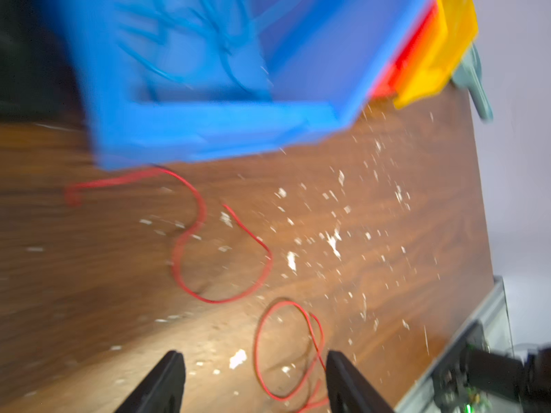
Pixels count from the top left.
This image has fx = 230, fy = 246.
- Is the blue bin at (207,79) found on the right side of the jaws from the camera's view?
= No.
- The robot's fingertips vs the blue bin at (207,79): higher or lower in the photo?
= Lower.
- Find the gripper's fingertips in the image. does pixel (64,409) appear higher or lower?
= Lower.
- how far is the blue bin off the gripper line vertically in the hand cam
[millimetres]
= up by 100
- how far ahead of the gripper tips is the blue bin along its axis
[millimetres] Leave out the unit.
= 132
